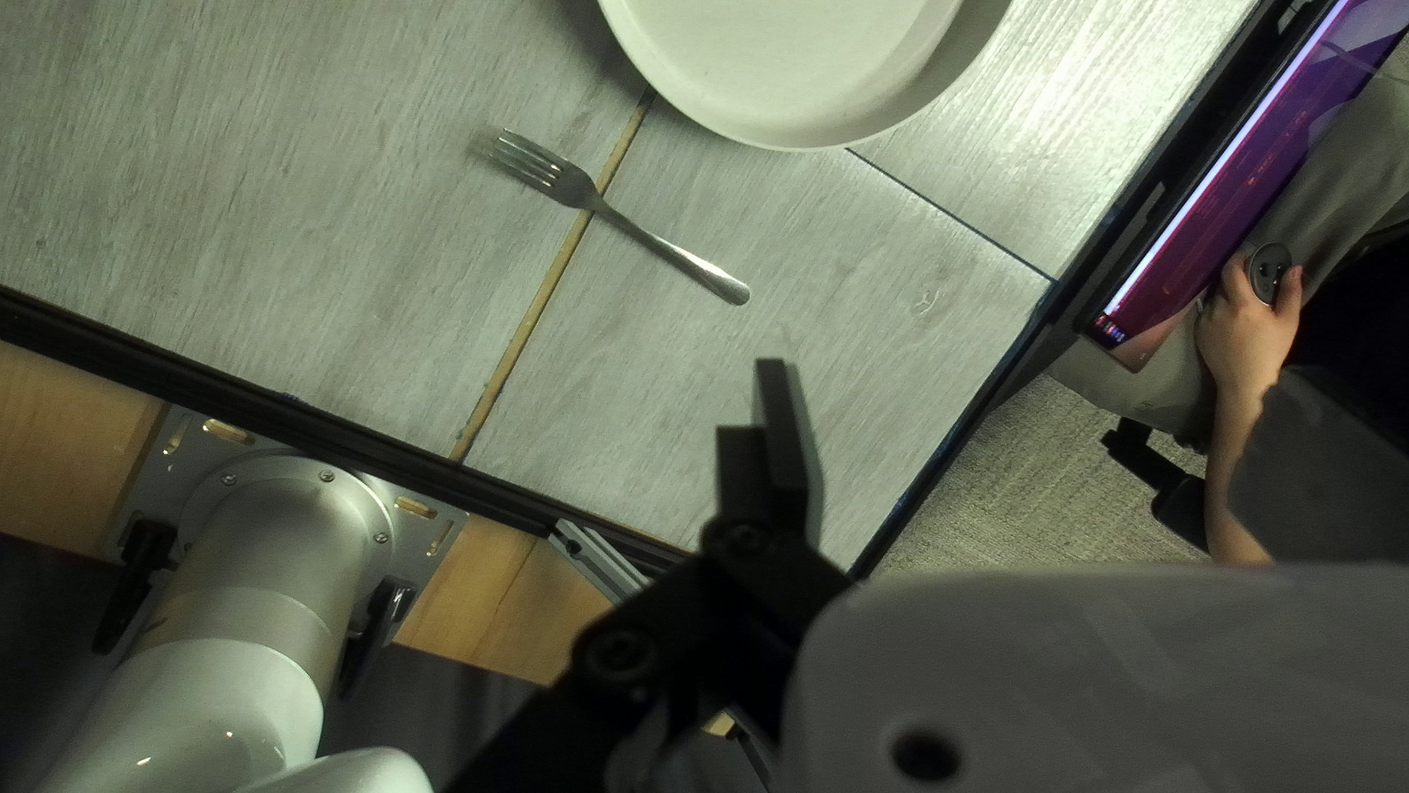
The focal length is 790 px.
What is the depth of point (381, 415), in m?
0.498
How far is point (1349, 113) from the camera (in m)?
0.826
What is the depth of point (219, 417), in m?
0.469
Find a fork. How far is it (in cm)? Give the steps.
Location: (550, 175)
Opposite edges: (494, 141), (749, 290)
Apparent span = √((749 − 494)² + (290 − 141)²) = 295 px
Actual span ≈ 17.8 cm
Depth = focal length × actual span / apparent span = 790 × 17.8 / 295 = 47.7 cm
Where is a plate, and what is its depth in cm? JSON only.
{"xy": [800, 75], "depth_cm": 45.9}
